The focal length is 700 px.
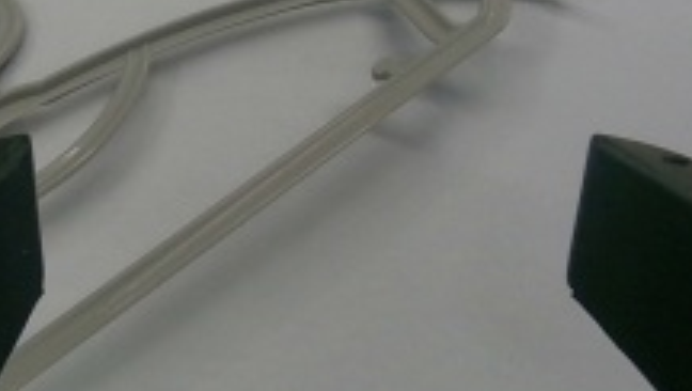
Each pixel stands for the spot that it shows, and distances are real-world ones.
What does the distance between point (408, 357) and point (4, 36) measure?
0.203 metres

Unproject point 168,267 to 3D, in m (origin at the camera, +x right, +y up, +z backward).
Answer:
(-0.058, -0.023, -0.223)

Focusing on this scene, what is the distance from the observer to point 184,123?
255mm

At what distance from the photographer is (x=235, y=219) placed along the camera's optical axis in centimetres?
23.2

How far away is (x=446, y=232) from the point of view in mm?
237

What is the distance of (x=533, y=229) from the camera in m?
0.238

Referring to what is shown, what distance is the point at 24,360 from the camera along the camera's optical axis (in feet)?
0.675

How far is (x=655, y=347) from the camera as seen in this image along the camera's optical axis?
93mm

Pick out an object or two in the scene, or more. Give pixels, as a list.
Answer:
- hanger [273,165]

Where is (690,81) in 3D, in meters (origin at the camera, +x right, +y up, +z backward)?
(0.122, 0.042, -0.268)

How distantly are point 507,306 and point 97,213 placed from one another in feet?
0.453

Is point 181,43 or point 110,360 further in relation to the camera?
point 181,43

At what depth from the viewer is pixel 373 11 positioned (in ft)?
0.927

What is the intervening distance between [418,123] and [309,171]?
0.149 ft

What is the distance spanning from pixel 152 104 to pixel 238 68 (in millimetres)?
36

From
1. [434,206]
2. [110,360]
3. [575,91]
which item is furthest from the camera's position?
[575,91]

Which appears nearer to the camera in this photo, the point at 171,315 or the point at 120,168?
the point at 171,315

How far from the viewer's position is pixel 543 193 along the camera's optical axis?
0.245 meters
